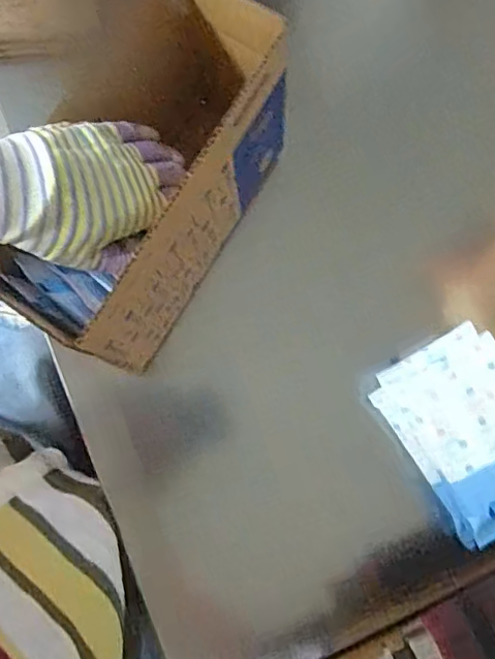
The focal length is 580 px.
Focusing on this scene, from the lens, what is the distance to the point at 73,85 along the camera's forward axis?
1.795 ft

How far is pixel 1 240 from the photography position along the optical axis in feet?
1.015

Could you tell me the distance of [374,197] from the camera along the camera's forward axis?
93.9 cm

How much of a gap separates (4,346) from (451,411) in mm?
387

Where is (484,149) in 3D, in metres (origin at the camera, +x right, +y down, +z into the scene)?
(0.353, -0.279, 0.848)

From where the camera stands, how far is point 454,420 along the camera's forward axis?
0.447 m

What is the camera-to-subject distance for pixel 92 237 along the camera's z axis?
32.8cm

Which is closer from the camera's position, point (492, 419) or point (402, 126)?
point (492, 419)

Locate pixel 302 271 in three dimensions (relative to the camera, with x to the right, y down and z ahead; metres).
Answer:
(0.094, -0.112, 0.992)

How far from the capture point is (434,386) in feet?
1.479

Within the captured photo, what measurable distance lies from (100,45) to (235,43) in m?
0.179

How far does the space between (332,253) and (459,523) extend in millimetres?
578

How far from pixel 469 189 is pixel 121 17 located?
59.3 centimetres

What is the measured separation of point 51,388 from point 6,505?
15.0 centimetres

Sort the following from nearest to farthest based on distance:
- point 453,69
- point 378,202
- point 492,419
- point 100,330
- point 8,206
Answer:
point 8,206
point 100,330
point 492,419
point 453,69
point 378,202

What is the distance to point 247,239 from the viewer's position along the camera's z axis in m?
1.019

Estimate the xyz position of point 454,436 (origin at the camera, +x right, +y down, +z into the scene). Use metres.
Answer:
(0.153, 0.073, 0.447)

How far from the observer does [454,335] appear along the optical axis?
0.468 metres

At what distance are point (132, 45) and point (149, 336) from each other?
0.295 meters

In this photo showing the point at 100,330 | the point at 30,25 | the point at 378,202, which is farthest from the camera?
the point at 378,202

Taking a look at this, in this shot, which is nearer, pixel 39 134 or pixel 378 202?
pixel 39 134

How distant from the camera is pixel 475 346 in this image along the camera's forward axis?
0.453 meters
